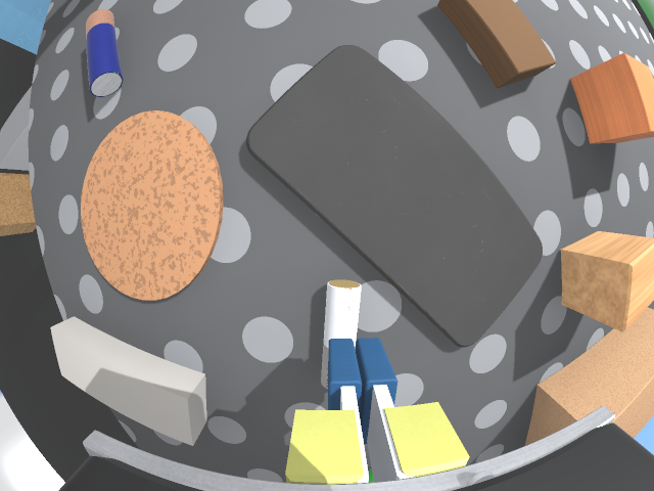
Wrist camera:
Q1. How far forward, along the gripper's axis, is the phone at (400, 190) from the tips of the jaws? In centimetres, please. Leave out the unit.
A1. 1.8

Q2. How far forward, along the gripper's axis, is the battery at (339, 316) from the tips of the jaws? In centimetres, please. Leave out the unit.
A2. 1.3

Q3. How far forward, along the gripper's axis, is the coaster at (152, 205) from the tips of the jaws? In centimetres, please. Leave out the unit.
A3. 2.2

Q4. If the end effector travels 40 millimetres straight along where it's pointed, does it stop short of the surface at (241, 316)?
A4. Nope

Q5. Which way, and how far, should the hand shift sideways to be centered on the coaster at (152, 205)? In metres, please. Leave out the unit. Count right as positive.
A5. -0.094

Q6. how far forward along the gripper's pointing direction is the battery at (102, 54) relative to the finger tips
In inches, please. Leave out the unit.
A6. 0.2

